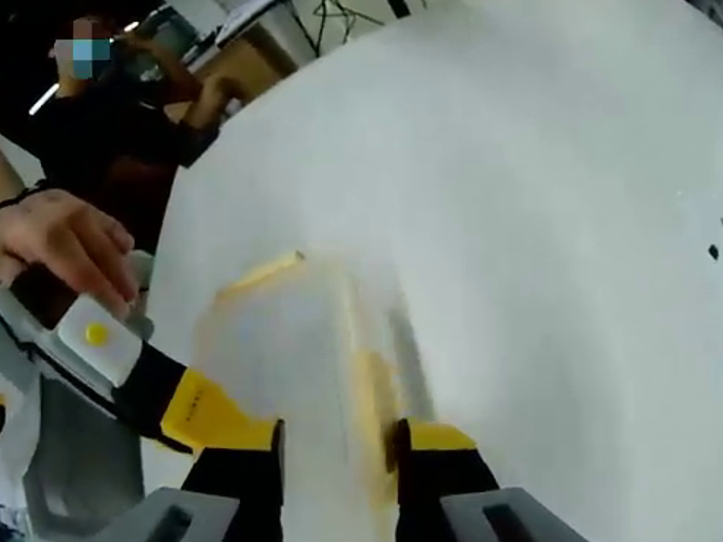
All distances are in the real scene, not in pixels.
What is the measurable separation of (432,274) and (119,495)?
460mm

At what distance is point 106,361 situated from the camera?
0.262 feet

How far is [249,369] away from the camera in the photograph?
0.750 feet

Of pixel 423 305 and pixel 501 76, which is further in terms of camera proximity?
pixel 501 76

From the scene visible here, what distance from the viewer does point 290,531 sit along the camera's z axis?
152mm

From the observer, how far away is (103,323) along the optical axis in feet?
0.280

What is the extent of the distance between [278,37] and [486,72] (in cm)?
203.1

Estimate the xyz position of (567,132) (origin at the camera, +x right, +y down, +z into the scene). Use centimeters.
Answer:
(16.4, -11.0, 18.7)

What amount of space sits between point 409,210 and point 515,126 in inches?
4.62

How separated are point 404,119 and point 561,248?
18.4 cm

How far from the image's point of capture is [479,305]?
0.176 metres

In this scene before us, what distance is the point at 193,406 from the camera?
3.99 inches

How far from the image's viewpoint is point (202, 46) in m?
1.424

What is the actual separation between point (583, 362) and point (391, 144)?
0.744 ft

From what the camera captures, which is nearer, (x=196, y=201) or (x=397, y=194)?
(x=397, y=194)

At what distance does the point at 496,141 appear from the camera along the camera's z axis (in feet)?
0.699

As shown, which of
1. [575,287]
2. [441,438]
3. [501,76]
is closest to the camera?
[441,438]

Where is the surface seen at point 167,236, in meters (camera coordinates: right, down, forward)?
(-0.300, -0.058, 0.414)

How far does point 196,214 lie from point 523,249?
39.8 centimetres

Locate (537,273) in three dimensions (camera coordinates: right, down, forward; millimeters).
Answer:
(107, 0, 166)

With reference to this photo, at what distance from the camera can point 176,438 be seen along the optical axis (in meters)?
0.093

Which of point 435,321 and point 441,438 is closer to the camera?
point 441,438

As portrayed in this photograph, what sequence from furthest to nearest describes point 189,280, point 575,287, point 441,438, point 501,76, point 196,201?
1. point 196,201
2. point 189,280
3. point 501,76
4. point 575,287
5. point 441,438
